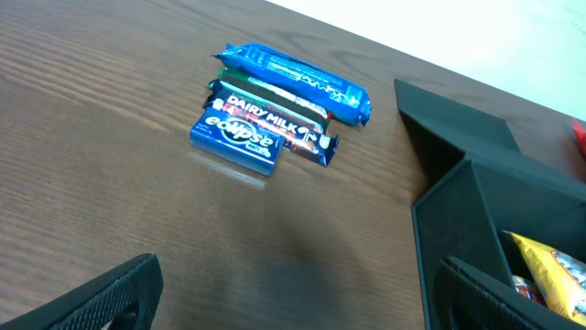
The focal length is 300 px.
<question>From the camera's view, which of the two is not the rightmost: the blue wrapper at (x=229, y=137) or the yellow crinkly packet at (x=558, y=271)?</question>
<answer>the blue wrapper</answer>
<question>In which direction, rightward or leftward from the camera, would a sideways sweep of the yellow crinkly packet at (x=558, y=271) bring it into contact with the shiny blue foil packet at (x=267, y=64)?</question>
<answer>leftward</answer>
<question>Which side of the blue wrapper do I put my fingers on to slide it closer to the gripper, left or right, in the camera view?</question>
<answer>left</answer>
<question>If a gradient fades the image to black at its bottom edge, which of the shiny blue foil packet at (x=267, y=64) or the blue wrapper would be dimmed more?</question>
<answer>the blue wrapper</answer>
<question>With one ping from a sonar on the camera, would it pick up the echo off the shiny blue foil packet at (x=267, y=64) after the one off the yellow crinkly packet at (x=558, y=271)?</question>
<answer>yes</answer>
